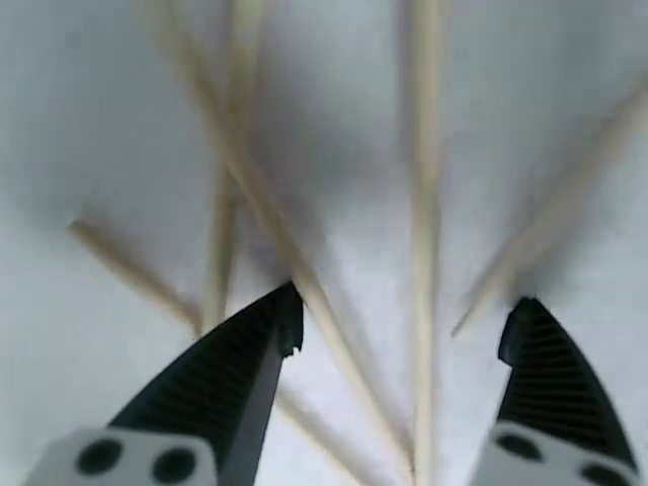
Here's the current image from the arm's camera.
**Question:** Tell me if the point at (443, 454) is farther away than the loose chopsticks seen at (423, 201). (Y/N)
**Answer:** Y.

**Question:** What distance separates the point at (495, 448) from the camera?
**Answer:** 7.4 cm.

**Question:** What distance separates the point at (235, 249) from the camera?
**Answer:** 11.3 cm.

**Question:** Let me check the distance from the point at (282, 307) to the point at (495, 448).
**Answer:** 5.9 cm.

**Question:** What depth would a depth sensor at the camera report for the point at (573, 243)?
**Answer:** 11.3 cm.

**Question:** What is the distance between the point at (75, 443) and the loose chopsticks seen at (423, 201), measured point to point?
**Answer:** 8.3 cm.

